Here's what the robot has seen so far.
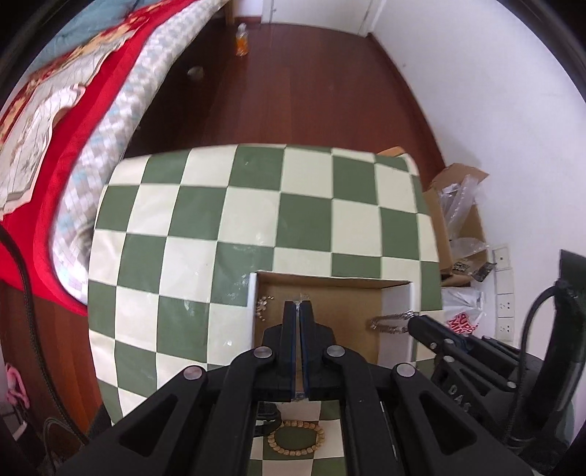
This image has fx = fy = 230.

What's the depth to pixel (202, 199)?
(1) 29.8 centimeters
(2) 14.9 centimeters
1
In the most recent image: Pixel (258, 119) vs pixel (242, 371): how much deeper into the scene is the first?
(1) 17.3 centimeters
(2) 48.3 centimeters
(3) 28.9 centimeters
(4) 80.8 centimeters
4
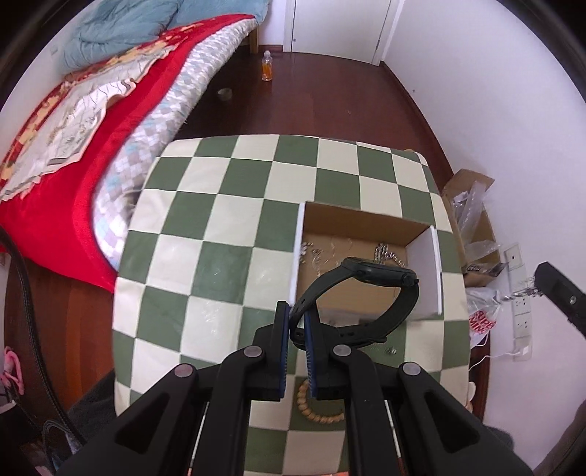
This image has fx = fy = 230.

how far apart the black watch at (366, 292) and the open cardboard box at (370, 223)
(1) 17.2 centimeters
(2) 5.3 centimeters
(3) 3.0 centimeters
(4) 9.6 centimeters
4
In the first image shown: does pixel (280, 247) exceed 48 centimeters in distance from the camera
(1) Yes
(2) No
2
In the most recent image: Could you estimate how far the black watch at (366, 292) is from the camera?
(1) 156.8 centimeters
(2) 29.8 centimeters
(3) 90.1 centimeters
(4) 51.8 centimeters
2
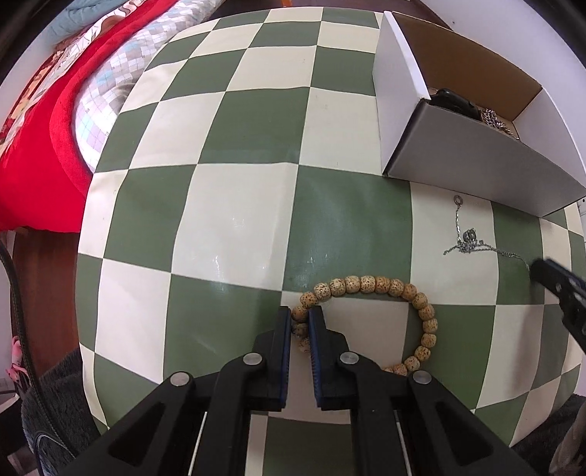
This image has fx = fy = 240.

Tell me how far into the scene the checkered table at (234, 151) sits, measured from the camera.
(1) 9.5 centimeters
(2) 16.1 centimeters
2
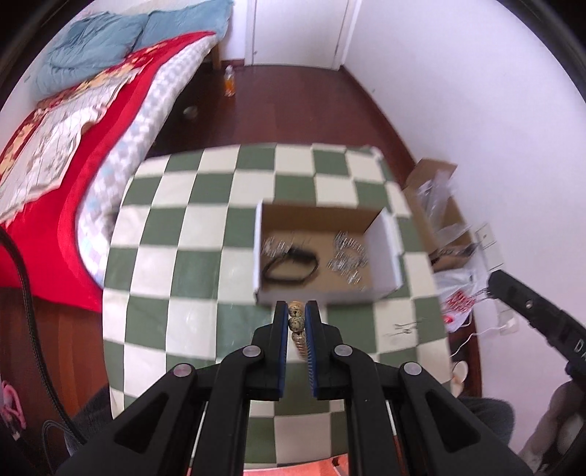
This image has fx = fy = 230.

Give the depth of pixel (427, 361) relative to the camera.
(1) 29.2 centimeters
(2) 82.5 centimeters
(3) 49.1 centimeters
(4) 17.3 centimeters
1
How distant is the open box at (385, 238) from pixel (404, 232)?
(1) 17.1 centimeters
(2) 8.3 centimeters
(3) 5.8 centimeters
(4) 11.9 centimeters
4
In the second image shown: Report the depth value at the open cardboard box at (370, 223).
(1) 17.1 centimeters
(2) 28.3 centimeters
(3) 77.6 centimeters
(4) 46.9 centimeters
2
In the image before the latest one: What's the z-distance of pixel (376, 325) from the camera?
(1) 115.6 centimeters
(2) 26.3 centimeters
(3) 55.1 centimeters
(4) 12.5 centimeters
4
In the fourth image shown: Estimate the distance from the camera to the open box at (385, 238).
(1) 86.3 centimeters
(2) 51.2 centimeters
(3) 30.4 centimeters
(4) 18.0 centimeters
3
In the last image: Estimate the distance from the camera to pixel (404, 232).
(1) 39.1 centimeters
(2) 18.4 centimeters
1
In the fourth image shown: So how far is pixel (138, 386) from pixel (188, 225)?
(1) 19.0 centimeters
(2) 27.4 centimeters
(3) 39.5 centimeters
2
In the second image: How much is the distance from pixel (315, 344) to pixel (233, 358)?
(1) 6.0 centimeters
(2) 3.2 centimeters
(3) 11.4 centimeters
2
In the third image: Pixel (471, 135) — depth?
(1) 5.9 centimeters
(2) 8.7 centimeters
2
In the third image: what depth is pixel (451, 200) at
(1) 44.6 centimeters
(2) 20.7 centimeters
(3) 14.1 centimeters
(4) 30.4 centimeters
3
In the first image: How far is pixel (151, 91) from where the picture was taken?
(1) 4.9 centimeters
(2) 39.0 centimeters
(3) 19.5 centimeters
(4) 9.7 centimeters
2
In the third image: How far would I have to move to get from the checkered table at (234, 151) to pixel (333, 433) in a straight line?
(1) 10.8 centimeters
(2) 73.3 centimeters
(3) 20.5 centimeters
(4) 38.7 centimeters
3
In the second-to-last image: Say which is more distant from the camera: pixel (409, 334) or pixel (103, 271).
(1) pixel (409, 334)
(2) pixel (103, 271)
2
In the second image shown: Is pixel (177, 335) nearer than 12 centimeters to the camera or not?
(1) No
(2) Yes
1
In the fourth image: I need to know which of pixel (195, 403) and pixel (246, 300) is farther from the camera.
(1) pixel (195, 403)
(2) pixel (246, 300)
2
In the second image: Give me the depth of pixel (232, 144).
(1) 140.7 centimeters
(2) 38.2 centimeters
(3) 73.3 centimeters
2
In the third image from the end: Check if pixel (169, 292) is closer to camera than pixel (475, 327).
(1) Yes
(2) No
1
